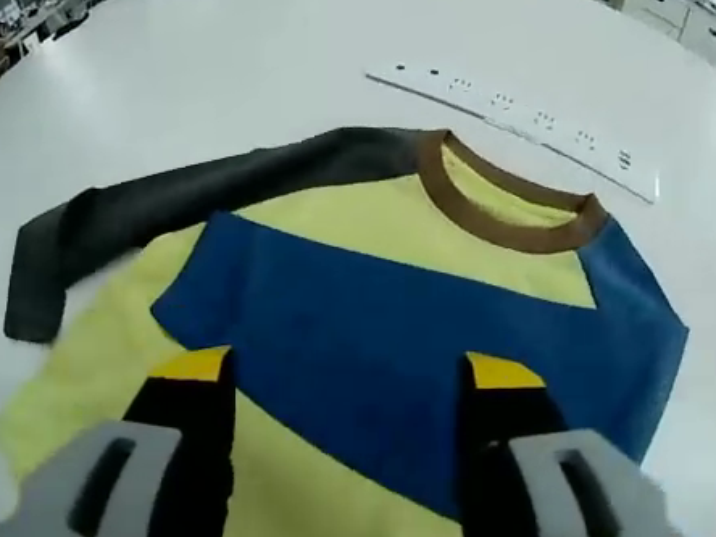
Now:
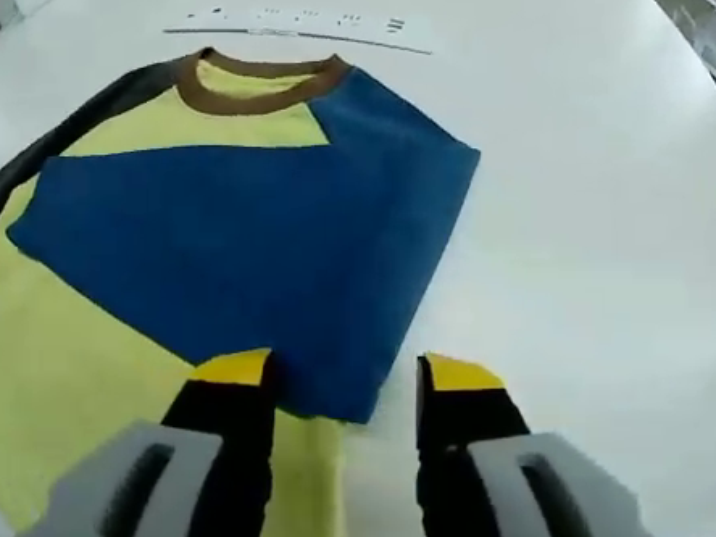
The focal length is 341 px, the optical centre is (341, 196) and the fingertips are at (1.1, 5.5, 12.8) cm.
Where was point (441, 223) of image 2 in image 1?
[661, 399]
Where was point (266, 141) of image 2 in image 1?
[538, 290]
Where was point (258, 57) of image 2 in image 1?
[510, 166]
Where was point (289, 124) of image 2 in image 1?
[560, 275]
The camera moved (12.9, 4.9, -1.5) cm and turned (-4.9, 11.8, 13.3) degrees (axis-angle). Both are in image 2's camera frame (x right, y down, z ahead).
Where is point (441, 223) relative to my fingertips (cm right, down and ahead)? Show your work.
Match in image 1: (661, 399)
Lens distortion: too large to triangulate
Depth ≈ 15.9 cm
Right of the camera = (x - centre x) * depth / focal length = (441 - 341) * 15.9 / 341 = 4.7 cm
Down from the camera = (y - centre y) * depth / focal length = (223 - 196) * 15.9 / 341 = 1.3 cm
Offset = (right, down, depth) - fingertips = (4.7, 1.3, 15.9) - (1.1, 5.5, 12.8) = (3.6, -4.2, 3.1) cm
If I closed now, would that point be between the fingertips? no
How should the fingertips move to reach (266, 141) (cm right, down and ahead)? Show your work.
Match in image 1: (538, 290)
Lens distortion: too large to triangulate
Depth ≈ 19.7 cm
Right of the camera = (x - centre x) * depth / focal length = (266 - 341) * 19.7 / 341 = -4.3 cm
Down from the camera = (y - centre y) * depth / focal length = (141 - 196) * 19.7 / 341 = -3.2 cm
Offset = (right, down, depth) - fingertips = (-4.3, -3.2, 19.7) - (1.1, 5.5, 12.8) = (-5.4, -8.7, 6.9) cm
If I closed now, would that point be between the fingertips? no
